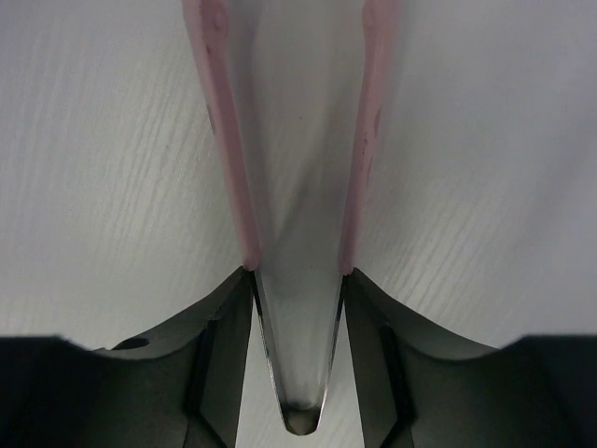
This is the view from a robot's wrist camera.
(1) How far away does the spot at (376, 385) sit from the point where this was shot, in centimetres? Tell me briefly.
Solution: I'd say 8.8 cm.
(2) How far away does the spot at (153, 289) sit from the point where this was shot, in centimetres? Tell me briefly.
Solution: I'd say 15.5 cm.
(3) How far away does the spot at (530, 275) sit from the point where this was shot, in centimetres? Tell me briefly.
Solution: I'd say 15.2 cm.
(4) How far away does the spot at (62, 255) sit from the point where this was shot, in centimetres? Tell me briefly.
Solution: I'd say 15.1 cm.
